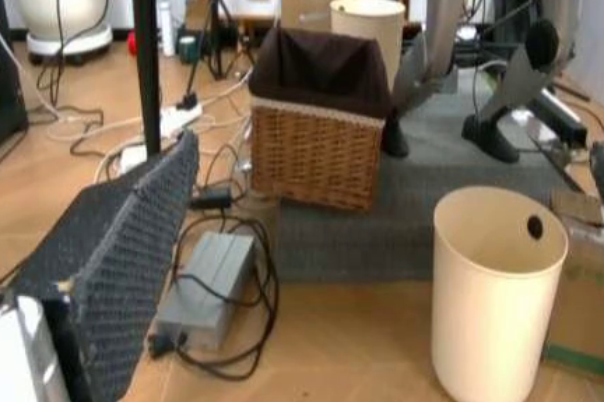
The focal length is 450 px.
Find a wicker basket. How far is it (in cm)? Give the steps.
Pixel: (316, 154)
Edge pixels: (251, 144), (378, 165)
Size in the image = sqrt((378 - 251)**2 + (165 - 144)**2) = 129 px
Actual size ~ 29.7 cm
Distance from the camera = focal length * actual size / size in the image = 450 * 29.7 / 129 = 103.6 cm
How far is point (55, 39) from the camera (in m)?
2.21
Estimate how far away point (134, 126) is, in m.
1.74
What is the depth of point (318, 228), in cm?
106.1
